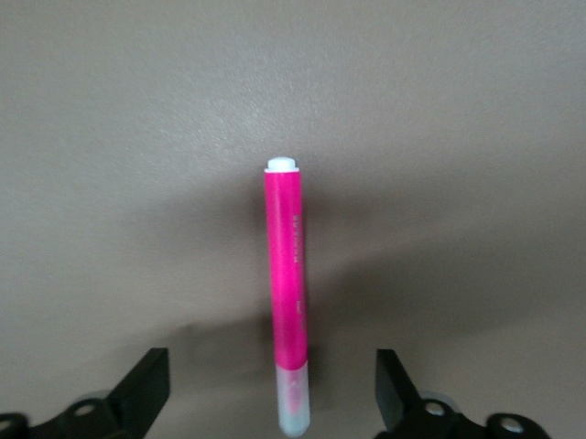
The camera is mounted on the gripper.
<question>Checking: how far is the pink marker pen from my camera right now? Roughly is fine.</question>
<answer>About 14 cm.</answer>
